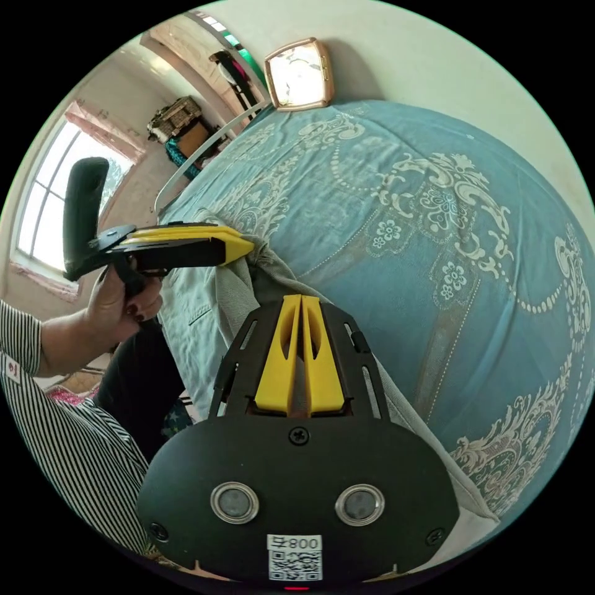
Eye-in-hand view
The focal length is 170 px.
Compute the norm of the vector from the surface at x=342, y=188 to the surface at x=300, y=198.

My estimate is 0.102 m.

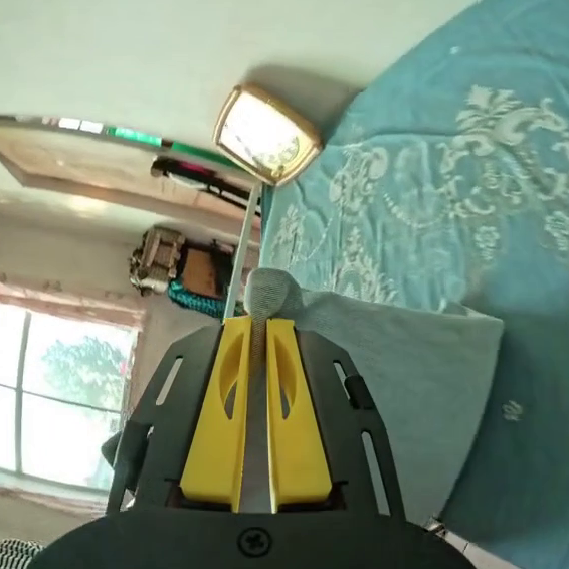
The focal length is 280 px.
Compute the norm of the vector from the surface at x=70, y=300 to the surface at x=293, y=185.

My estimate is 3.371 m.

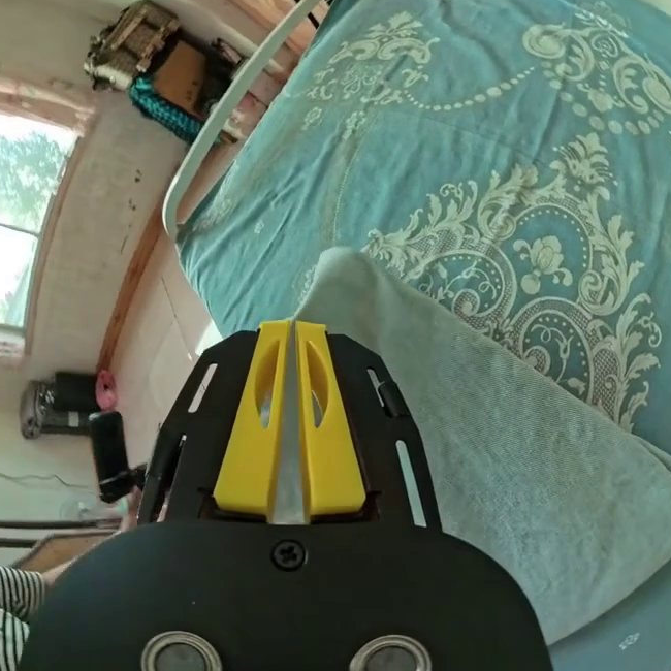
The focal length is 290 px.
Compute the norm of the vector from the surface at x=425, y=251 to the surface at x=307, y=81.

My estimate is 0.589 m.

